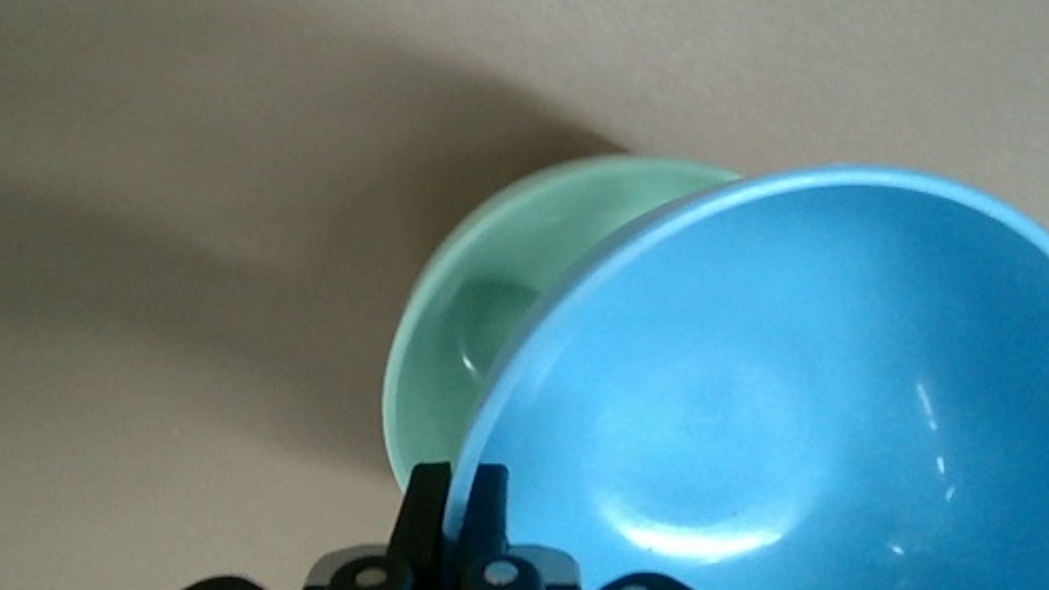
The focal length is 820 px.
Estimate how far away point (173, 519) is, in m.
0.27
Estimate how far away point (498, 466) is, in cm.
16.0
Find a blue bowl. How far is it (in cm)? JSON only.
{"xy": [837, 399], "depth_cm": 18.0}
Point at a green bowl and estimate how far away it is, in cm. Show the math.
Position in the image: (538, 226)
Edge pixels: (383, 415), (643, 156)
Span in the image = √((643 − 383)² + (415 − 156)²) = 367 px
True span ≈ 10.1 cm
Distance = focal length × true span / span in the image = 820 × 10.1 / 367 = 22.6 cm
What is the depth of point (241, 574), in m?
0.28
